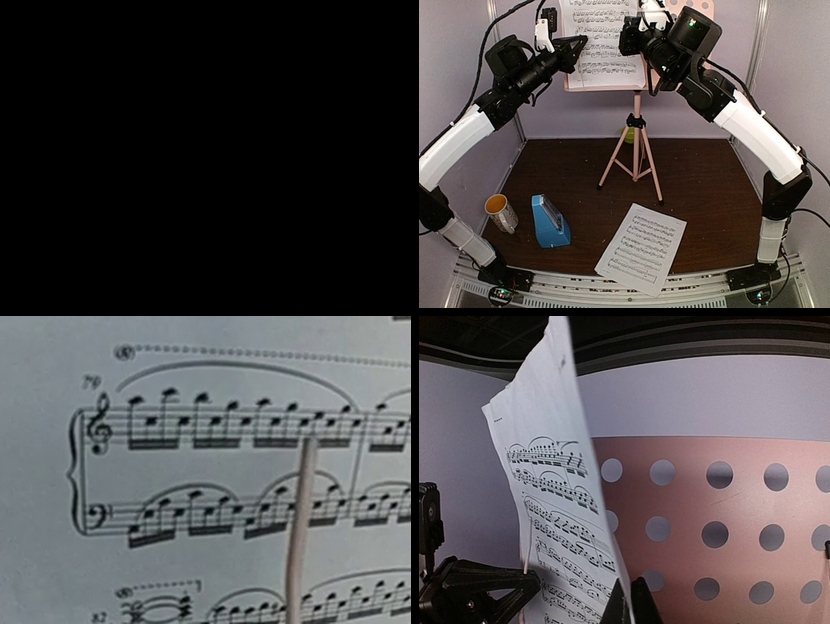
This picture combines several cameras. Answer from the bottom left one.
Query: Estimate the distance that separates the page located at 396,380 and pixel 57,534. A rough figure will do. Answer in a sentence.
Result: The Euclidean distance from the page located at 396,380 to pixel 57,534 measures 67 mm.
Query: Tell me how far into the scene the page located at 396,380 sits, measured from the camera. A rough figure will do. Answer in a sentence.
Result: From the lens, the page located at 396,380 is about 90 mm away.
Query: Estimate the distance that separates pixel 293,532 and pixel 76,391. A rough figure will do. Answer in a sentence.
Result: Pixel 293,532 and pixel 76,391 are 47 mm apart.
